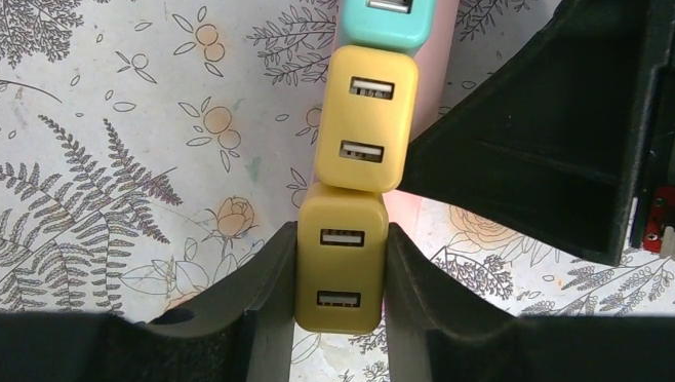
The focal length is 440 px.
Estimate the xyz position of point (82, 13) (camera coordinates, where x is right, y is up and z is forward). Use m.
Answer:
(-0.109, 0.076, 0.188)

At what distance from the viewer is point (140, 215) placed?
0.661 ft

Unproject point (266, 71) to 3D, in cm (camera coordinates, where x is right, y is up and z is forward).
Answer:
(-3.1, 5.2, 19.2)

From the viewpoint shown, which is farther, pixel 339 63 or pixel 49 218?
pixel 49 218

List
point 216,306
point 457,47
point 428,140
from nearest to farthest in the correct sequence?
point 216,306 → point 428,140 → point 457,47

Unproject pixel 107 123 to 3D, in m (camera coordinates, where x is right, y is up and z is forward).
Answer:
(-0.101, 0.030, 0.195)

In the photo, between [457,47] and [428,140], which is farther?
[457,47]

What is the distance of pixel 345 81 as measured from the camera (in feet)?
0.40

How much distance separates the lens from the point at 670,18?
8.7 cm

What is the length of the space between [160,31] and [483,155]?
0.476ft

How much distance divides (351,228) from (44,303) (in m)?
0.17

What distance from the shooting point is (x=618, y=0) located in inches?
3.80

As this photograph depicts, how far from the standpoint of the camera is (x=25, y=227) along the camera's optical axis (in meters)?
0.20

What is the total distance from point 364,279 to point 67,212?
0.15 meters

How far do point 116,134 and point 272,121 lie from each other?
69 millimetres

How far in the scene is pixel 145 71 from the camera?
0.630ft

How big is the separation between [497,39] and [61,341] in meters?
0.20

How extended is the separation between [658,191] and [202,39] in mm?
174

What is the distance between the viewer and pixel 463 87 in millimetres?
193

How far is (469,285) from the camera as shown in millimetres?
206

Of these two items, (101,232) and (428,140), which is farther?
(101,232)

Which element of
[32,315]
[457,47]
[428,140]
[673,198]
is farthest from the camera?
[457,47]

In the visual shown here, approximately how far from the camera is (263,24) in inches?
7.44
